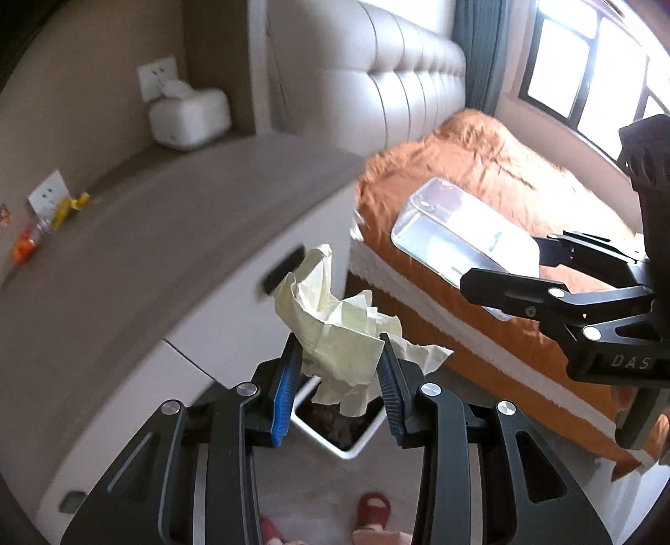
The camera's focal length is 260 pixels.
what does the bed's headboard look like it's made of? padded leather or faux leather
The crumpled pale-yellow paper at pixel [335, 327] is how far from the camera? Use centimeters. Round it. Number only. 9
Distance to pixel [456, 116] exceeds distance to the white square trash bin at pixel [356, 442] by how much? Use centimeters. Round it. Number only. 63
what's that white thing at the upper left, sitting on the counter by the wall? it looks like a white tissue box with a tissue sticking out the top.
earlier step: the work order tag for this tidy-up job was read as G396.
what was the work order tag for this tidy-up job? G396
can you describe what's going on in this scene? a black gripper is holding a crumpled piece of pale paper above an open bin in a bedroom. another gripper on the right has a clear plastic case, and there's a bed with orange bedding behind it. a curved grey-brown counter runs along the left side.
